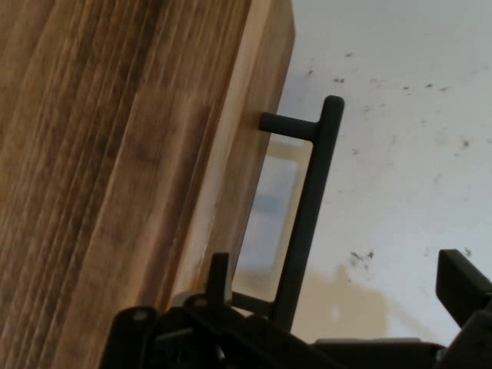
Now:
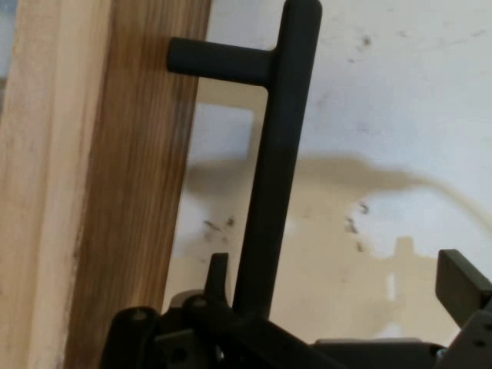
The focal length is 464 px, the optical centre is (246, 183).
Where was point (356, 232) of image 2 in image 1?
hidden
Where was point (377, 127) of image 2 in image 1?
[476, 198]
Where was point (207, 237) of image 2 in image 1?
[353, 263]
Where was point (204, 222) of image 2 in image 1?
[351, 253]
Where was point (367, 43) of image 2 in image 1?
[468, 145]
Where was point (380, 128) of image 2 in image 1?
[478, 199]
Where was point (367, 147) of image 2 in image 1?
[469, 211]
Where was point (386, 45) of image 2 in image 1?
[481, 147]
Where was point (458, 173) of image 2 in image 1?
out of view
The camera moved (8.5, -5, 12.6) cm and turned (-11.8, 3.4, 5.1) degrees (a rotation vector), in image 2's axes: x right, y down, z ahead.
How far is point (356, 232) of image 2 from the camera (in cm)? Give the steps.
Same point in image 1: hidden, so can't triangulate
Depth by eye ≈ 24.0 cm
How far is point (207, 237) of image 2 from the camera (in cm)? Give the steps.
Same point in image 1: (353, 263)
Lens distortion: small
Without the rotation = (353, 263) rotated by (11.8, -3.4, -5.1) degrees = (326, 158)
Shift in x = 326 - 207 = 119 px
Pixels from centre = 326 - 246 = 80 px
Depth = (focal length · move right - pixels from centre · move ahead) / shift = (464 · 8.5 - 80 · 12.6) / 119 = (3944 - 1008) / 119 = 2936 / 119 = 24.7 cm
